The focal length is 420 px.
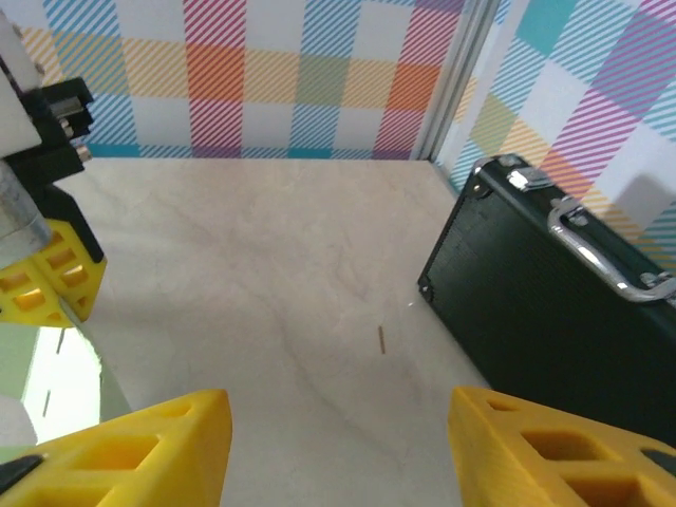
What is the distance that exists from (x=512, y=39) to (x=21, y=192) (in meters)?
0.71

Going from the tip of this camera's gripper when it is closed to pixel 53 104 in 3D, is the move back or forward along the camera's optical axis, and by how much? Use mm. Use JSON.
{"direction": "forward", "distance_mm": 64}

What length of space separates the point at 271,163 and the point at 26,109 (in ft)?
2.05

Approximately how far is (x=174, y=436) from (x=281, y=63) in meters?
0.69

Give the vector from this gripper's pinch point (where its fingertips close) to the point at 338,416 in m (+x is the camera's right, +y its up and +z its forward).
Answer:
(0.004, -0.130, 0.329)

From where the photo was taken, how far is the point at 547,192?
37.9 centimetres

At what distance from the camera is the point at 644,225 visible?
463mm

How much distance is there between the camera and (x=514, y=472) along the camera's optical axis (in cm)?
6.1

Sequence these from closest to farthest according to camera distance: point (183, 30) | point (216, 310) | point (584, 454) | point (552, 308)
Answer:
point (584, 454)
point (552, 308)
point (216, 310)
point (183, 30)

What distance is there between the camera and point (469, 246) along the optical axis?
1.451 ft

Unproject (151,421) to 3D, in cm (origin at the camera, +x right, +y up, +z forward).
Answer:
(-3.3, -3.0, 7.5)

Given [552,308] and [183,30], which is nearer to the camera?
[552,308]

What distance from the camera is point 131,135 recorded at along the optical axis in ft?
2.27

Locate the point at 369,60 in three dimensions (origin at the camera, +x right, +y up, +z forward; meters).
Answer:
(0.062, 0.331, 0.705)

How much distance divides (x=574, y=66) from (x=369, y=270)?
1.245ft

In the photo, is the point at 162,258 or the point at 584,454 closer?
the point at 584,454

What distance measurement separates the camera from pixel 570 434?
0.07 m

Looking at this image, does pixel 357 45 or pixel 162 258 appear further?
pixel 357 45

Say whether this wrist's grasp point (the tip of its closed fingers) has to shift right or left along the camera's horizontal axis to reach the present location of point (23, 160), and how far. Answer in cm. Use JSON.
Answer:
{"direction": "left", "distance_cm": 8.1}

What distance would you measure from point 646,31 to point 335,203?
1.427 feet

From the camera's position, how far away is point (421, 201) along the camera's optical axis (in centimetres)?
71.8

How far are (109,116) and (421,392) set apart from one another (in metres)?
0.62

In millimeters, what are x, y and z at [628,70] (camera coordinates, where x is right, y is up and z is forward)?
(339, 212, 471)

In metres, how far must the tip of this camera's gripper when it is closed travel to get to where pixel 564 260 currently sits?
0.31

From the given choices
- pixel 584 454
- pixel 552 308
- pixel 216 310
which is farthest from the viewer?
pixel 216 310

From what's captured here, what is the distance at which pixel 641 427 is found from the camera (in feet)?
1.04

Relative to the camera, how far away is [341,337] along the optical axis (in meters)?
0.49
